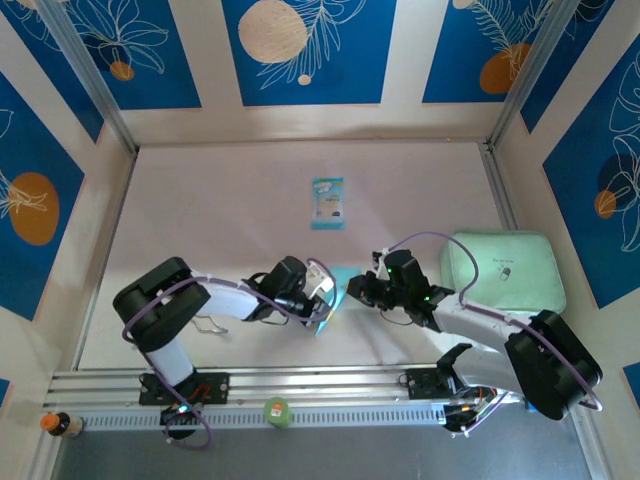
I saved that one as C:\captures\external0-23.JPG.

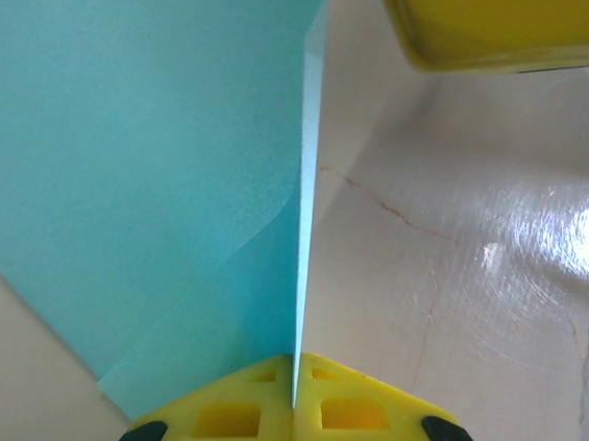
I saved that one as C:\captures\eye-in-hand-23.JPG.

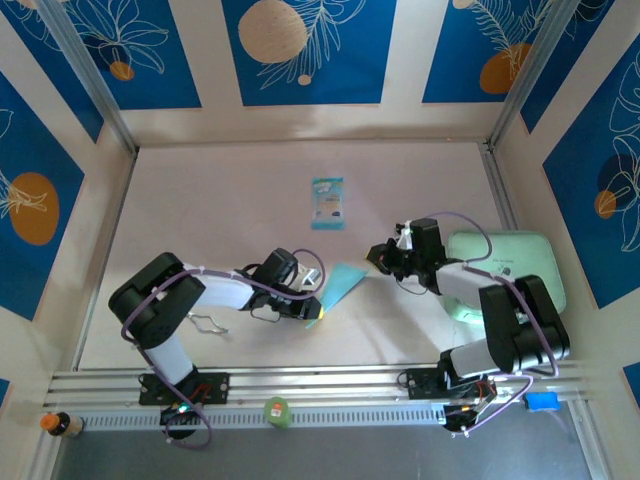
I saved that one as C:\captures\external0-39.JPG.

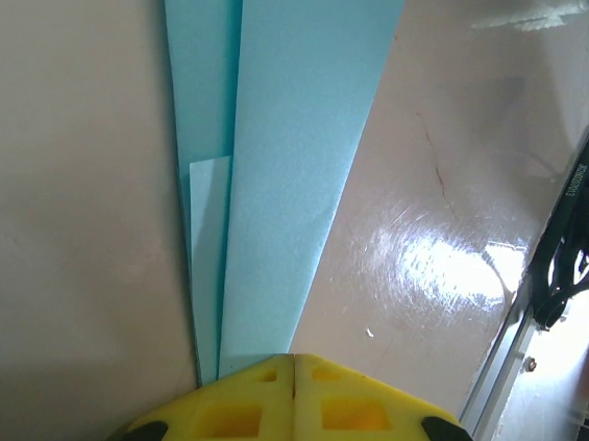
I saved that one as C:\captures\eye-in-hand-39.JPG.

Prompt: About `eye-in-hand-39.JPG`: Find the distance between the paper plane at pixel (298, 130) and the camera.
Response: ~3.4 inches.

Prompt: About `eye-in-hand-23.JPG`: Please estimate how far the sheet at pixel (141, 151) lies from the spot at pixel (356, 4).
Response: ~3.9 inches.

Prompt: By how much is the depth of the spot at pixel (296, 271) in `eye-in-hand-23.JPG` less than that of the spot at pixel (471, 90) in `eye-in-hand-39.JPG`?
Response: 1.8 inches.

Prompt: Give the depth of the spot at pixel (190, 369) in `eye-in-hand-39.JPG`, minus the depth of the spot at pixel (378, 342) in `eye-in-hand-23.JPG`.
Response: -1.7 inches.

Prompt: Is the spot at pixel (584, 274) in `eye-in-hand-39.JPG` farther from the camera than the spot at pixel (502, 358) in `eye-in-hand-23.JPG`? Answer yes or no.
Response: Yes.

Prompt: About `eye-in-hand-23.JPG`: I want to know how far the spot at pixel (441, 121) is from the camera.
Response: ~6.2 inches.

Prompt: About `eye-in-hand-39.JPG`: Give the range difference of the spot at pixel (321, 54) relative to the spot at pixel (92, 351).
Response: ~1.0 inches.

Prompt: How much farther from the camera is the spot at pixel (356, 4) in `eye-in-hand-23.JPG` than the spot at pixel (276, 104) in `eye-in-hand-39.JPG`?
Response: 2.6 inches.

